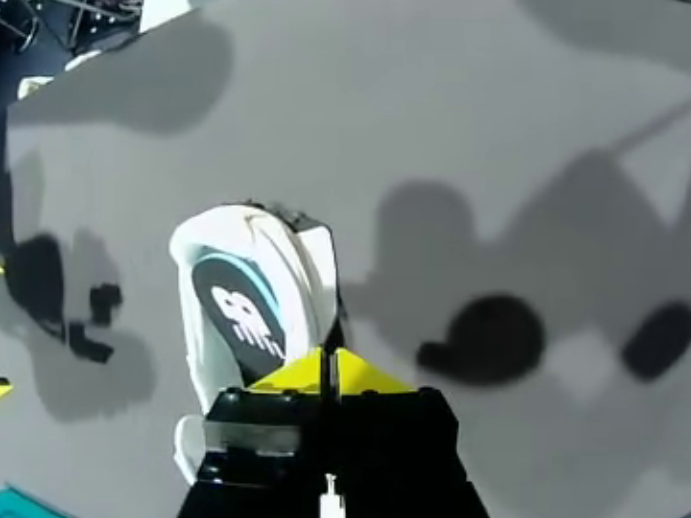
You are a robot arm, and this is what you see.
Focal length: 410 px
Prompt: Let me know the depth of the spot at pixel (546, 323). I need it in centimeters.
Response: 27.6

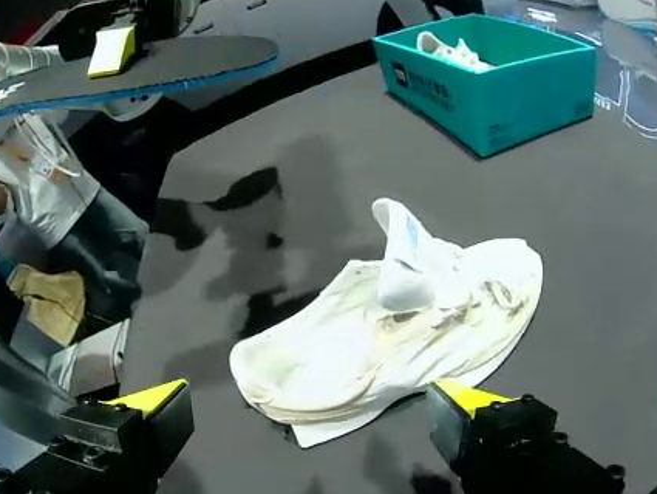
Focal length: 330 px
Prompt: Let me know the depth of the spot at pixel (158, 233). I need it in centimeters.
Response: 61.8

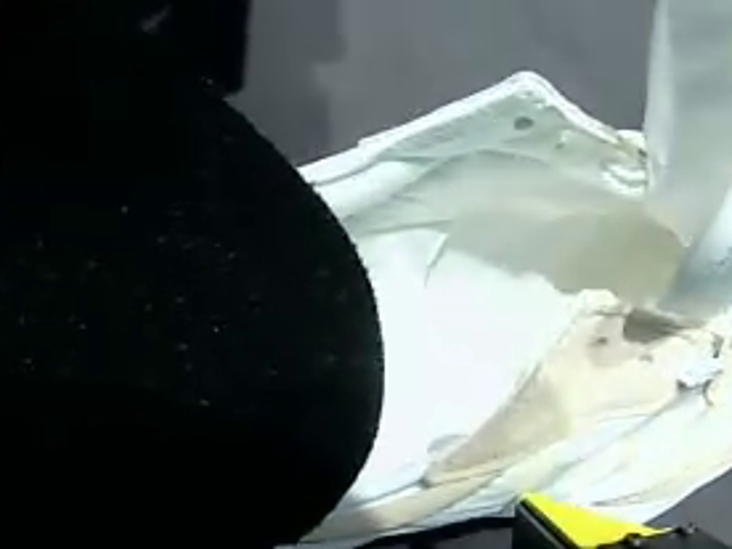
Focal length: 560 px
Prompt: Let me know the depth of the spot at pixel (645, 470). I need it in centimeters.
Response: 14.2

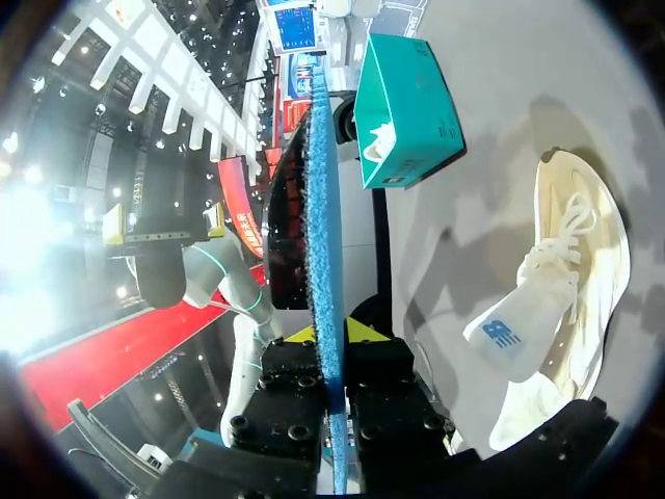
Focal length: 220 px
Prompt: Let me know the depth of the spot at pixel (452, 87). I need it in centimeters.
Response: 30.9

